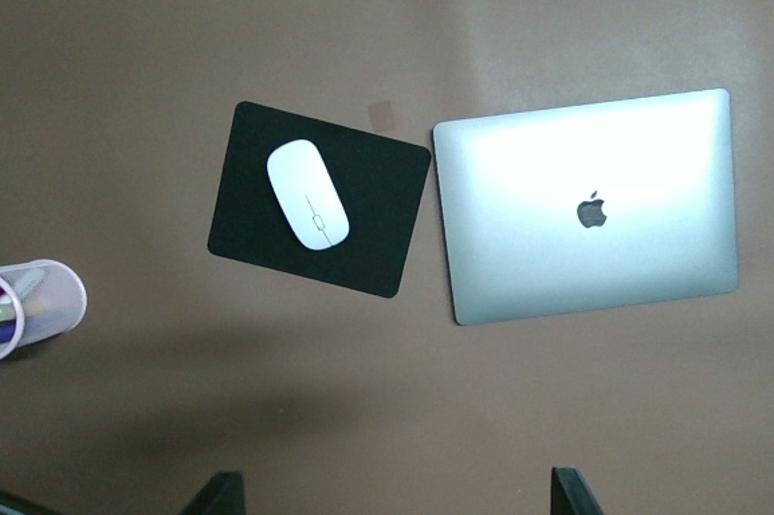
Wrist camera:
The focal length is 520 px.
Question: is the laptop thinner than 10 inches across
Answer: Yes

